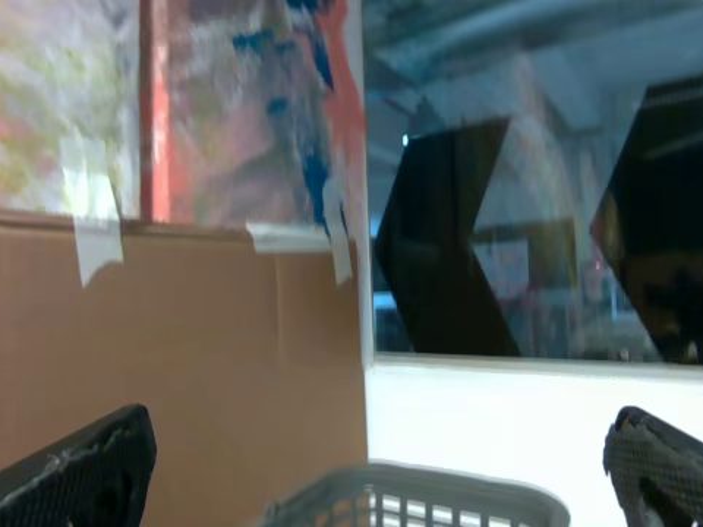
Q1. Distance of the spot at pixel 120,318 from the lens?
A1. roughly 21.3 in

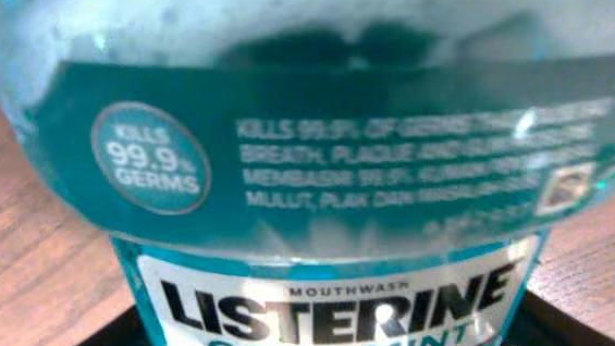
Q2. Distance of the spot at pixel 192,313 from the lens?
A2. roughly 2.1 in

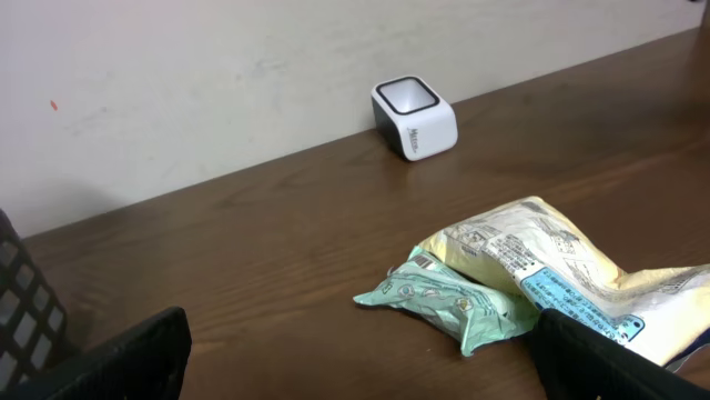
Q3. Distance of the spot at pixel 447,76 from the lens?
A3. roughly 24.8 in

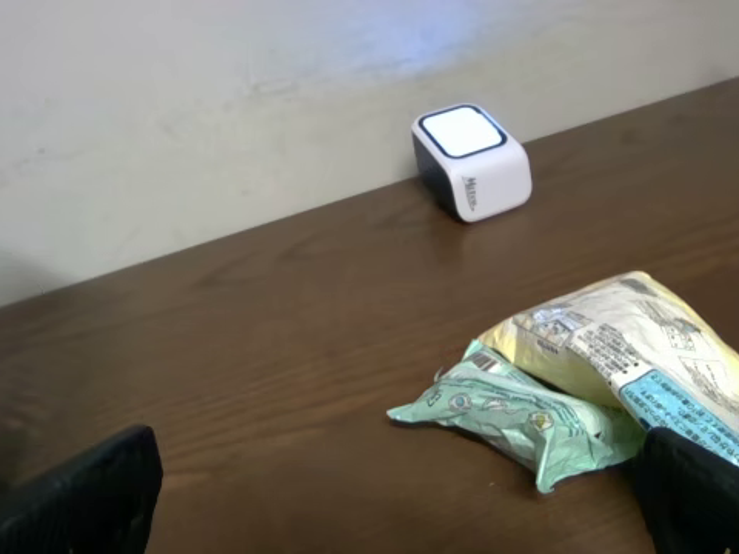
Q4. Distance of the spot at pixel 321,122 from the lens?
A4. roughly 22.1 in

